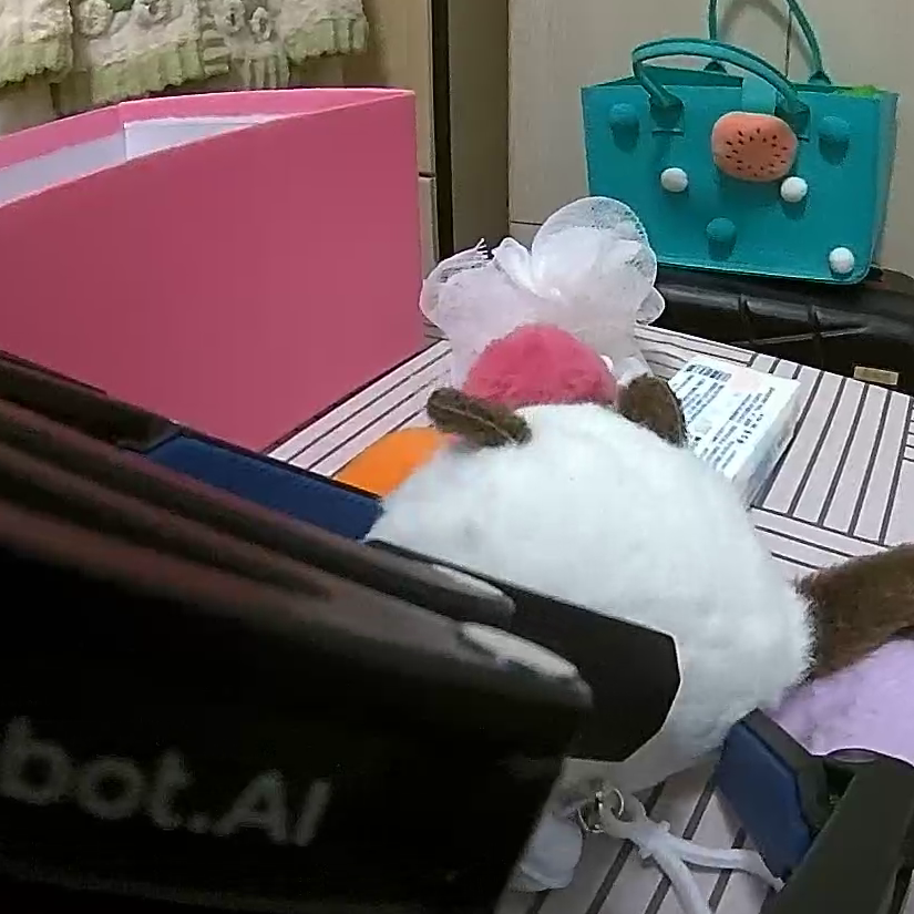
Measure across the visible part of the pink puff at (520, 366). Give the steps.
True size ≈ 3.7 cm
Edge pixels: (471, 368), (604, 363)
Size in pixels = √((604 - 471)² + (368 - 363)²) = 133 px
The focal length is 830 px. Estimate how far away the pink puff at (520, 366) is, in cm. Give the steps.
Depth = focal length · true size / size in pixels = 830 · 3.7 / 133 = 23.1 cm
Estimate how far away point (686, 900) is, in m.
0.14
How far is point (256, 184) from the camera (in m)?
0.23
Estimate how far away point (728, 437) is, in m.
0.24
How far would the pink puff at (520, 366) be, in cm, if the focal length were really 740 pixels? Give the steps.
Depth = focal length · true size / size in pixels = 740 · 3.7 / 133 = 20.6 cm
